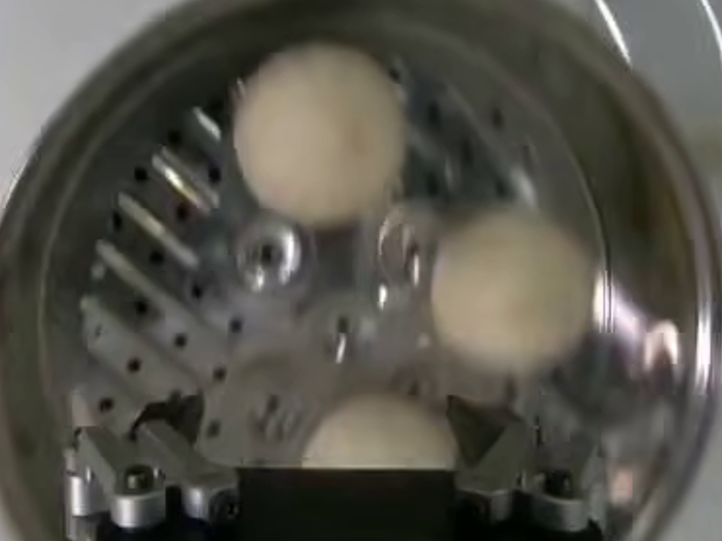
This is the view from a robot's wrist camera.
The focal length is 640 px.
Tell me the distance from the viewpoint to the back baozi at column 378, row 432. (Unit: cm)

33.6cm

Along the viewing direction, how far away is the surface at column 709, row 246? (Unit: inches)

11.6in

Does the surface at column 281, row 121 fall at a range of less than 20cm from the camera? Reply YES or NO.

NO

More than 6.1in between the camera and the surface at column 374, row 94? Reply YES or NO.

YES

